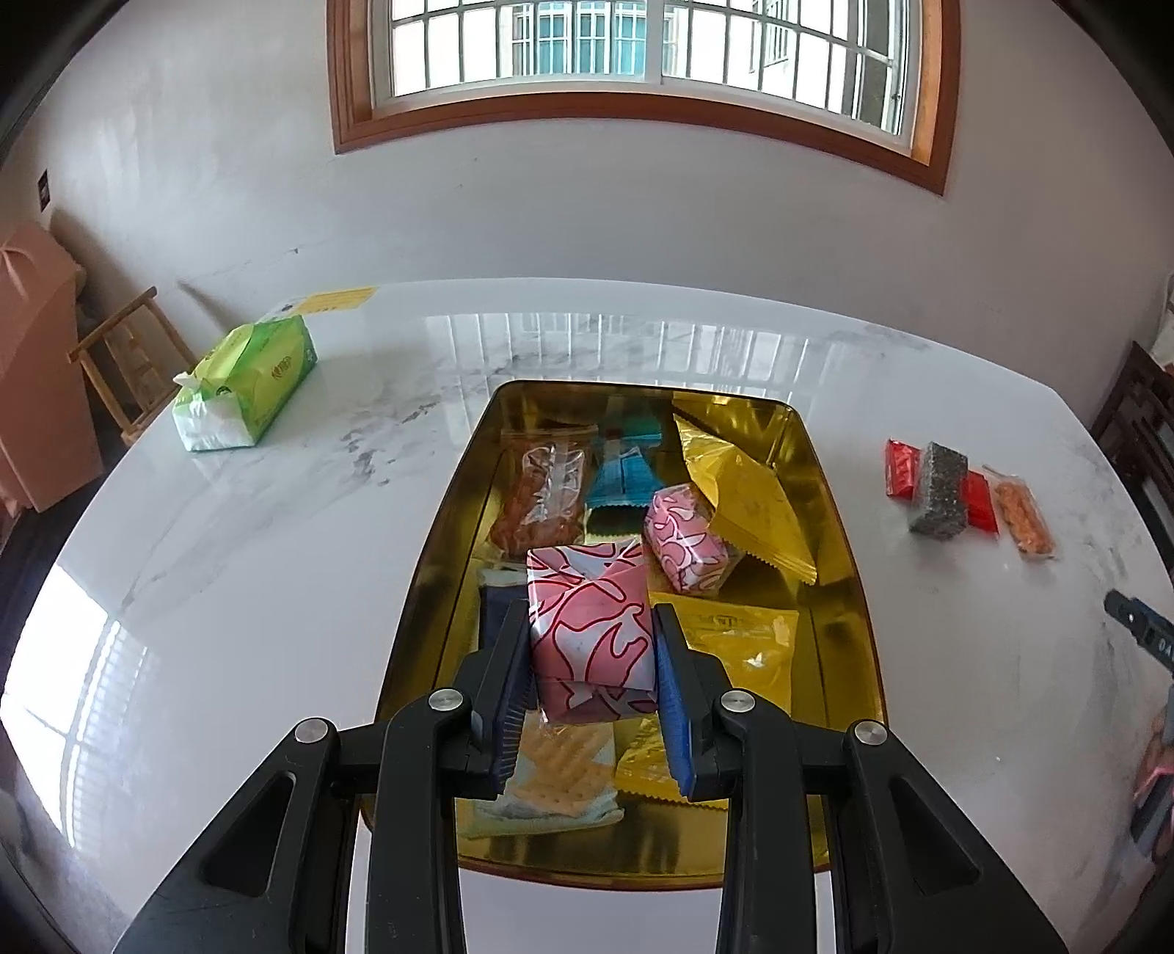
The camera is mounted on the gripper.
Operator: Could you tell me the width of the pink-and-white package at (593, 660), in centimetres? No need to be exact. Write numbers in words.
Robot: three centimetres
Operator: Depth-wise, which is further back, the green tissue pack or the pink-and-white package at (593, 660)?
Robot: the green tissue pack
